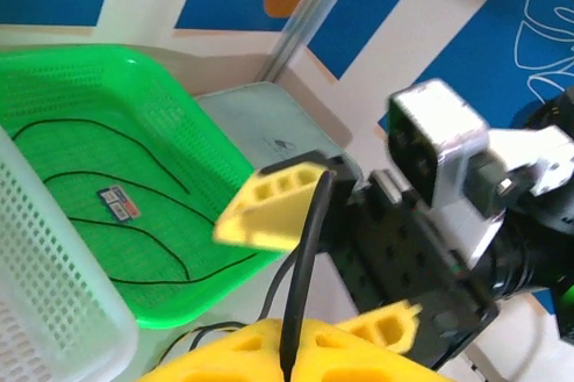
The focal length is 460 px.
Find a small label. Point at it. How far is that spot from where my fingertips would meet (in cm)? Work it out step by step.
Where the fingertips would meet: at (289, 344), depth ~ 9.4 cm
Small label: at (114, 197), depth ~ 58.2 cm
Ahead = object depth - fingertip depth = 58.2 - 9.4 = 48.8 cm
Right of the fingertips ~ -21.5 cm
Down from the fingertips ~ -0.5 cm
Straight-line distance = sqrt(ahead**2 + right**2 + down**2) = sqrt(48.8**2 + (-21.5)**2 + (-0.5)**2) = 53.3 cm
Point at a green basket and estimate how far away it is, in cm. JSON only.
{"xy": [99, 117], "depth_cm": 65.4}
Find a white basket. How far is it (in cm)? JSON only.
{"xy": [21, 326], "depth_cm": 43.3}
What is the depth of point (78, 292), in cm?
40.8
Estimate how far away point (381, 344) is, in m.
0.179
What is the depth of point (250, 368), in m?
0.072
